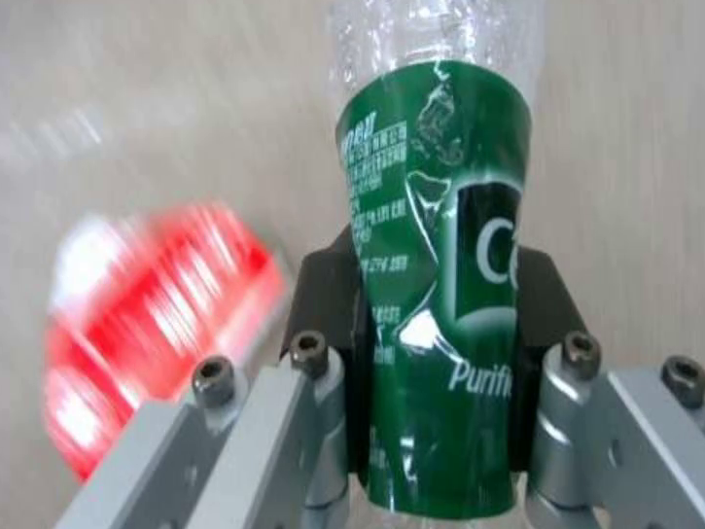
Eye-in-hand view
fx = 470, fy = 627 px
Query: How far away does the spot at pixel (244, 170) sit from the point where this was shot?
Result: 41 cm.
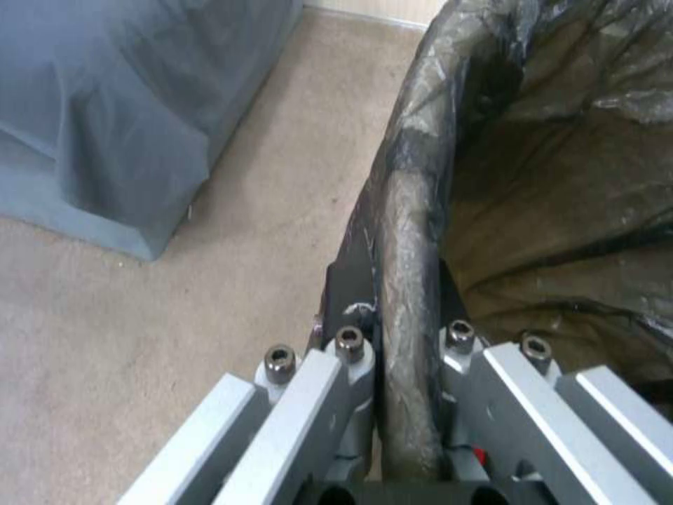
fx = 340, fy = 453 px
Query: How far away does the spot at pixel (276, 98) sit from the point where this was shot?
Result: 82 cm.
